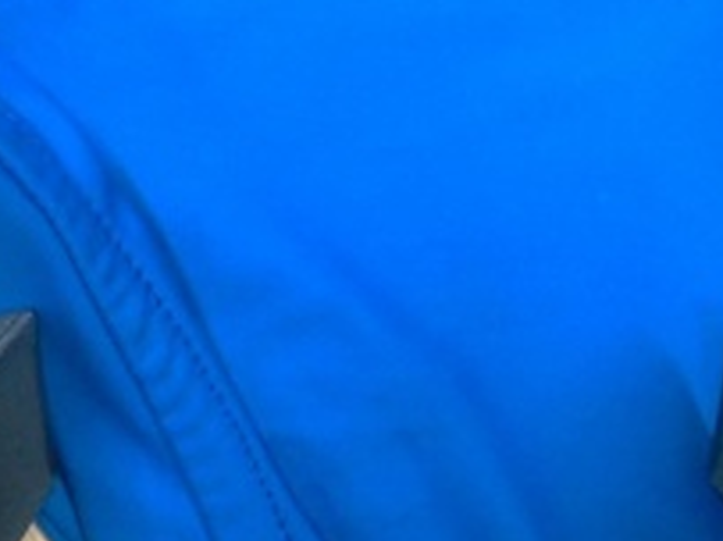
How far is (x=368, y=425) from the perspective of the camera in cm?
10.0

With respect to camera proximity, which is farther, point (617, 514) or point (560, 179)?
point (560, 179)

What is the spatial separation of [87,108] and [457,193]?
59 mm

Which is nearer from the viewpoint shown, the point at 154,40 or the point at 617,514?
the point at 617,514

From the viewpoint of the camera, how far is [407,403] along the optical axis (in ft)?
0.334

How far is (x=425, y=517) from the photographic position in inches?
3.81

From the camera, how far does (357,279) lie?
0.111m

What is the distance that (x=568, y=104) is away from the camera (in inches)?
4.90

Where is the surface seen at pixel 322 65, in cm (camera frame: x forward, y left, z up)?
(12.8, 0.7, 3.4)

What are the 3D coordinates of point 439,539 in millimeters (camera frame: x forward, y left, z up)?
(96, -10, -33)

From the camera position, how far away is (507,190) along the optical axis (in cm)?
11.9

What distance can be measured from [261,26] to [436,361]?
0.211 ft

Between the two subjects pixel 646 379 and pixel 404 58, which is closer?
pixel 646 379

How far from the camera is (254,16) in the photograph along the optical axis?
5.12 inches

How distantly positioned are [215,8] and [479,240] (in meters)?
0.060

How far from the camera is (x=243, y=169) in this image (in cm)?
11.9

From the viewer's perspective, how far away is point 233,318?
4.11 inches

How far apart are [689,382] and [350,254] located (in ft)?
0.160

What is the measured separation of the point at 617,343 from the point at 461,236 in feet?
0.086

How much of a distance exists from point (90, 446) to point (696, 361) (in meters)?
0.080

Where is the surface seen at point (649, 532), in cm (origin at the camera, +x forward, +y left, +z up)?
(9.9, -3.6, -3.3)
